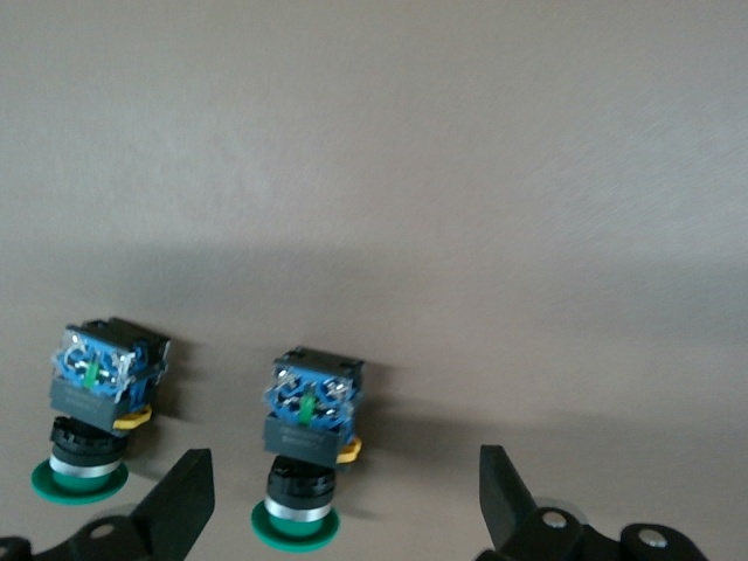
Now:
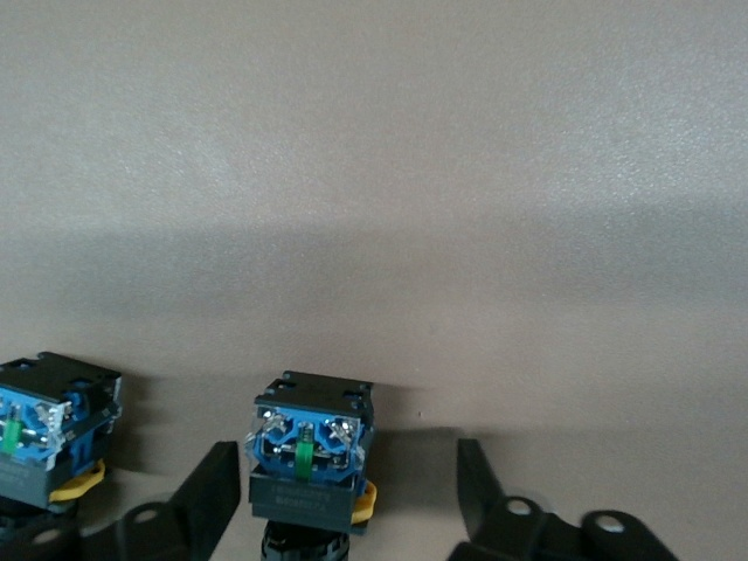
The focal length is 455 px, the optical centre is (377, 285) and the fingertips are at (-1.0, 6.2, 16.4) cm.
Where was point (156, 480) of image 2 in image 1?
[188, 427]
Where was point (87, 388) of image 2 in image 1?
[147, 345]
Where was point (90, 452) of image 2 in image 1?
[142, 397]
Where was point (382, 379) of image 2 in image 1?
[373, 358]
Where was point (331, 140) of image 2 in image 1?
[347, 173]
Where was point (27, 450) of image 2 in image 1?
[101, 386]
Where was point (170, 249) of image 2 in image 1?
[218, 245]
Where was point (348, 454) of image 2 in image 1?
[340, 407]
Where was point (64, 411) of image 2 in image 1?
[131, 360]
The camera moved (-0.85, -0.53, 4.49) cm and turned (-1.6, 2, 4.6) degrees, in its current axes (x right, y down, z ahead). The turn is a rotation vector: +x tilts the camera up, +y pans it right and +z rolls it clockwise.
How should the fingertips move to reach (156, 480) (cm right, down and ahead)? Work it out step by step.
Match in image 1: (188, 427)
Lens distortion: small
Without the rotation = (188, 427) rotated by (1.6, -2, -4.6) degrees = (183, 431)
Parallax in y = 431 − 480 = -49 px
Pixels from centre = 431 − 285 = 146 px
Depth = (focal length × move down − pixels from centre × move ahead) ÷ parallax = (455 × (-0.53) − 146 × 4.49) ÷ (-49) = (-241.15 − 655.54) ÷ (-49) = -896.69 ÷ (-49) = 18.3 cm
Right of the camera ≈ -9.0 cm
Down from the camera ≈ 8.0 cm
From the fingertips = (right, down, depth) − fingertips = (-9.0, 8.0, 18.3) − (-1.0, 6.2, 16.4) = (-8.0, 1.8, 1.9) cm
Would closing now pinch that exact spot? no
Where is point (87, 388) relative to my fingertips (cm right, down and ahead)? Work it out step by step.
Match in image 1: (147, 345)
Lens distortion: small
Without the rotation = (147, 345) rotated by (1.6, -2, -4.6) degrees = (133, 352)
Parallax in x = 133 − 87 = 46 px
Pixels from centre = 133 − 377 = -244 px
Depth = (focal length × move right − pixels from centre × move ahead) ÷ parallax = (455 × (-0.85) − (-244) × 4.49) ÷ 46 = (-386.75 − (-1095.56)) ÷ 46 = 708.81 ÷ 46 = 15.4 cm
Right of the camera ≈ -9.9 cm
Down from the camera ≈ 3.6 cm
From the fingertips = (right, down, depth) − fingertips = (-9.9, 3.6, 15.4) − (-1.0, 6.2, 16.4) = (-8.9, -2.6, -1.0) cm
Would closing now pinch that exact spot? no
